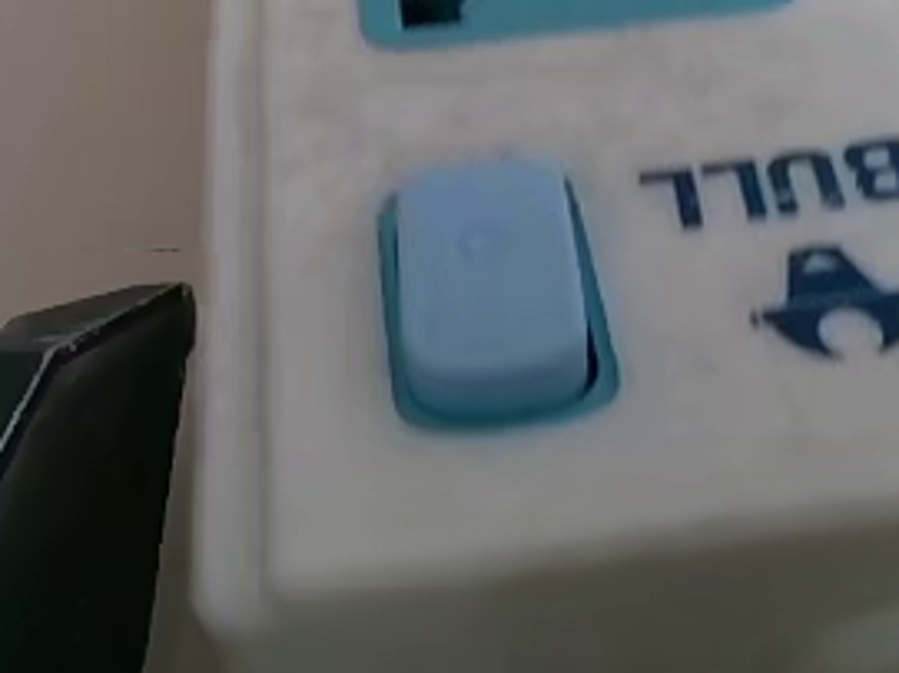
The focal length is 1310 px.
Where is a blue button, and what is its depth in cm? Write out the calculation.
Position in the image: (492, 339)
Endpoints: (395, 298), (583, 282)
Apparent span = sqrt((583 - 395)^2 + (298 - 282)^2) = 189 px
True span ≈ 1.0 cm
Distance from the camera = focal length * true span / apparent span = 1310 * 1.0 / 189 = 6.9 cm
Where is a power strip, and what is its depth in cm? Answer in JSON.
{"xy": [678, 382], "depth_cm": 6.8}
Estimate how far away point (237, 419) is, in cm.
6.9
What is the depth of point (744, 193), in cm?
7.7
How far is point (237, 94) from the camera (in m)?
0.087
